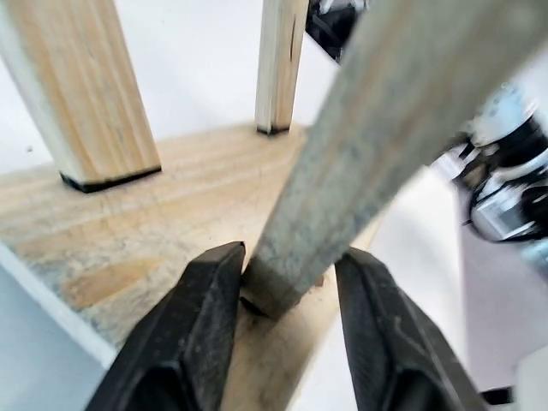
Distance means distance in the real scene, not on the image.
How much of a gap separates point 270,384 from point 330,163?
75mm

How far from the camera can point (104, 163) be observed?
105 mm

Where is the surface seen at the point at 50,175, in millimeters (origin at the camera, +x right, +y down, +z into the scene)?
(-96, -21, 109)

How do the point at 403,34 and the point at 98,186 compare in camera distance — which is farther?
the point at 98,186

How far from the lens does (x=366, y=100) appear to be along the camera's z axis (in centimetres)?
5.6

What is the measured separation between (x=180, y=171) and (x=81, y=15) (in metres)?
0.070

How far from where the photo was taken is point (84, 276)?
8.2cm

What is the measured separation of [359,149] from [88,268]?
9.0 cm

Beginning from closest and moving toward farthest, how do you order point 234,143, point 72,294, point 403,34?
1. point 403,34
2. point 72,294
3. point 234,143

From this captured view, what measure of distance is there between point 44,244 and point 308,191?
89 mm

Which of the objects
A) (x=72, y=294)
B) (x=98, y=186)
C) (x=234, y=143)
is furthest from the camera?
(x=234, y=143)

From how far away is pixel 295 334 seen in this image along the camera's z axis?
0.100 metres

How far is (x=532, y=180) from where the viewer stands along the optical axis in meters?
0.283

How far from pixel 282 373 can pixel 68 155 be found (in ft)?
0.373

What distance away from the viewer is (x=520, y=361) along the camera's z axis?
22.7cm

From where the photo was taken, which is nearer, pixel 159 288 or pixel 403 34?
pixel 403 34

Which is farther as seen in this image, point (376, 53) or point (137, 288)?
point (137, 288)

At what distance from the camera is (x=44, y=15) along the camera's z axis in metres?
0.071

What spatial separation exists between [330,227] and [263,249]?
2.3cm

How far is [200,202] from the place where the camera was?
0.126 m

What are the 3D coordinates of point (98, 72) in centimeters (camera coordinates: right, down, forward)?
(-6.2, -5.2, 8.9)

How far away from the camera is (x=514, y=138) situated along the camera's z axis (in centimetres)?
27.2

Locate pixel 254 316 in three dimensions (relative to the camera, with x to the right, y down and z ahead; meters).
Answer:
(-0.010, 0.034, 0.098)
